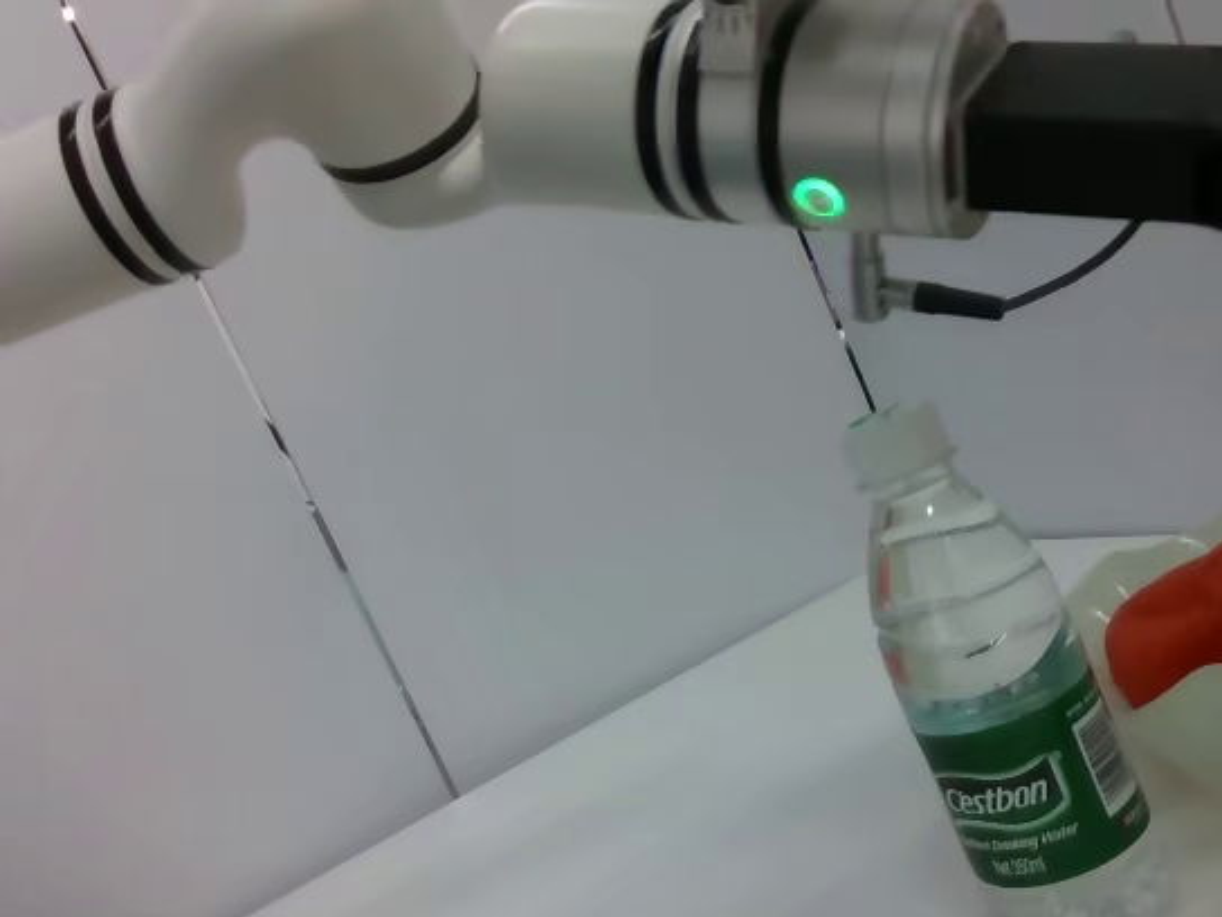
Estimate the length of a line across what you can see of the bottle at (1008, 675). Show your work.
Actual span ≈ 5.8 cm
Edges: (908, 716), (1083, 646)
Apparent span = sqrt((1083 - 908)^2 + (716 - 646)^2) = 188 px
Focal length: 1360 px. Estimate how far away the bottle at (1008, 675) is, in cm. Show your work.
Depth = focal length * actual span / apparent span = 1360 * 5.8 / 188 = 42.0 cm
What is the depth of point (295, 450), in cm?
90.3
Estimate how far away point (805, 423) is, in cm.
104.7
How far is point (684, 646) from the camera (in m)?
1.02
